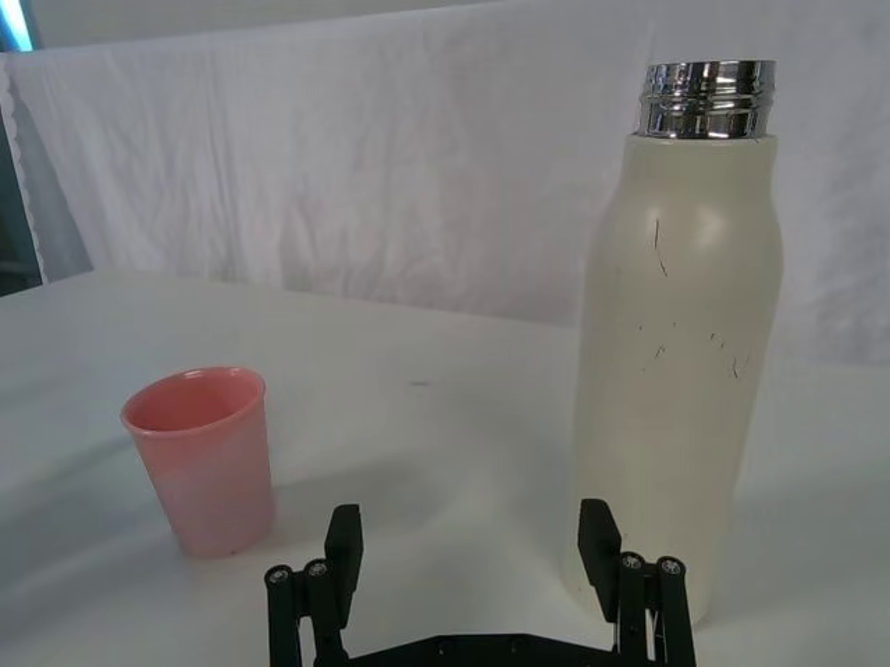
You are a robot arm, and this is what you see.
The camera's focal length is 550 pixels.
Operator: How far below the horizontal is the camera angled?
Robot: About 23 deg
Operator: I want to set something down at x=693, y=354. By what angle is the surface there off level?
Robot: About 88 deg
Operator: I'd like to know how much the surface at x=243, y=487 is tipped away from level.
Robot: About 86 deg
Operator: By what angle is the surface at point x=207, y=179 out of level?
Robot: About 88 deg
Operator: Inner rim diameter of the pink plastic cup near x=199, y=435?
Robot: About 2.4 inches
